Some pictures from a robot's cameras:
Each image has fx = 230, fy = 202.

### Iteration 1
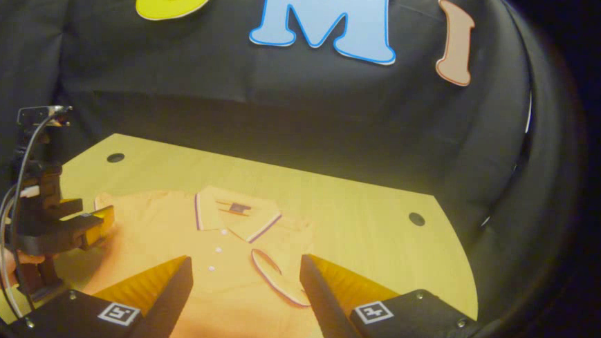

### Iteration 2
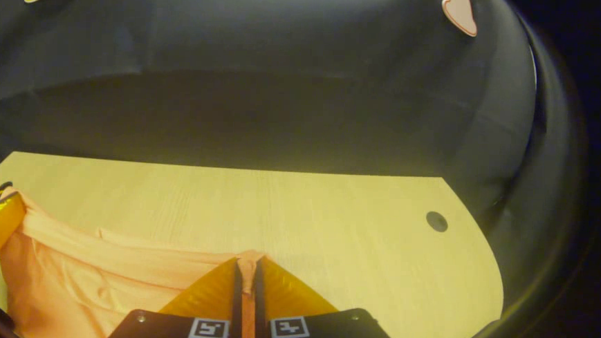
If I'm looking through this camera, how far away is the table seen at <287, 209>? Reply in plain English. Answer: I'd say 11.9 inches.
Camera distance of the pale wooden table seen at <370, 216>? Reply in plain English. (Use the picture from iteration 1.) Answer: Approximately 19.6 inches.
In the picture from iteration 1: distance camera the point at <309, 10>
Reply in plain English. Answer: I'd estimate 15.7 inches.
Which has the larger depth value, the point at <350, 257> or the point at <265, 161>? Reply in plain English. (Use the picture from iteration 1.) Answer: The point at <265, 161> is further away.
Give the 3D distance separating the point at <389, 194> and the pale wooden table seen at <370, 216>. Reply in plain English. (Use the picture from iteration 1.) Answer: My estimate is 5.4 inches.
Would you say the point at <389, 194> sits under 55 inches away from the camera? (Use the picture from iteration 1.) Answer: yep
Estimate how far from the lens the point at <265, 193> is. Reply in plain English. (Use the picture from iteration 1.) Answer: Around 19.2 inches.
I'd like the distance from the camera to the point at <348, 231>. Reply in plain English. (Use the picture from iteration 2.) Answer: Its depth is about 11.5 inches.
